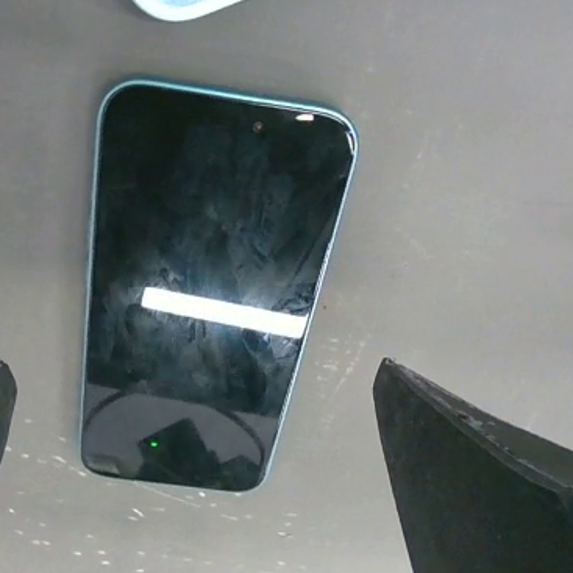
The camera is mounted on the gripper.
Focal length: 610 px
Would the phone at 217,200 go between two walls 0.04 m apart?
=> no
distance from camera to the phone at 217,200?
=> Roughly 179 mm.
